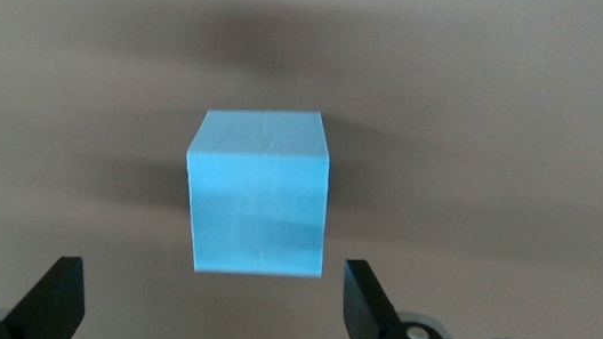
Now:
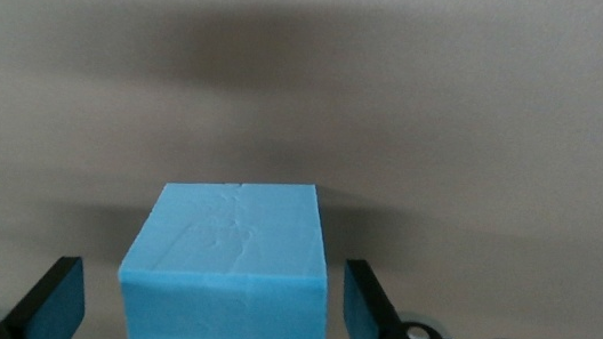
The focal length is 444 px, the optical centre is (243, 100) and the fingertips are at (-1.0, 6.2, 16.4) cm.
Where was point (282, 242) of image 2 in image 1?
[297, 143]
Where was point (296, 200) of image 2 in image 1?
[307, 119]
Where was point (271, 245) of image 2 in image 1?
[289, 145]
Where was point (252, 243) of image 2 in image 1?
[277, 141]
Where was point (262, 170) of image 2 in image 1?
[279, 106]
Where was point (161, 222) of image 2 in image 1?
[210, 130]
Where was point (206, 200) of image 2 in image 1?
[240, 119]
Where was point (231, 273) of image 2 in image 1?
[264, 155]
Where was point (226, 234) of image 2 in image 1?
[258, 137]
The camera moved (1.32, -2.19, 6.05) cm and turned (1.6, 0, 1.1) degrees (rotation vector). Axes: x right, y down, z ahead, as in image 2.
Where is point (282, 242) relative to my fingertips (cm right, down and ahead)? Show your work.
Same point in image 1: (297, 143)
Lens distortion: small
Without the rotation = (297, 143) rotated by (-1.6, 0, -1.1) degrees = (298, 155)
Disparity in y = 155 - 242 = -87 px
Pixels from centre = 155 - 100 = 55 px
Depth = (focal length × move down - pixels from centre × move ahead) / disparity = (444 × (-2.19) - 55 × 6.05) / (-87) = (-972.36 - 332.75) / (-87) = -1305.11 / (-87) = 15.0 cm
Right of the camera = (x - centre x) × depth / focal length = (282 - 243) × 15.0 / 444 = 1.3 cm
Down from the camera = (y - centre y) × depth / focal length = (242 - 100) × 15.0 / 444 = 4.8 cm
Offset = (right, down, depth) - fingertips = (1.3, 4.8, 15.0) - (-1.0, 6.2, 16.4) = (2.3, -1.4, -1.4) cm
Between the fingers? maybe
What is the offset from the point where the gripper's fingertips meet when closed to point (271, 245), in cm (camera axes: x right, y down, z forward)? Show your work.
Same point in image 1: (289, 145)
Lens distortion: small
Without the rotation = (289, 145) rotated by (-1.6, 0, -1.1) degrees = (290, 157)
Disparity in y = 157 - 245 = -88 px
Pixels from centre = 157 - 100 = 57 px
Depth = (focal length × move down - pixels from centre × move ahead) / disparity = (444 × (-2.19) - 57 × 6.05) / (-88) = (-972.36 - 344.85) / (-88) = -1317.21 / (-88) = 15.0 cm
Right of the camera = (x - centre x) × depth / focal length = (271 - 243) × 15.0 / 444 = 0.9 cm
Down from the camera = (y - centre y) × depth / focal length = (245 - 100) × 15.0 / 444 = 4.9 cm
Offset = (right, down, depth) - fingertips = (0.9, 4.9, 15.0) - (-1.0, 6.2, 16.4) = (1.9, -1.3, -1.4) cm
Between the fingers? maybe
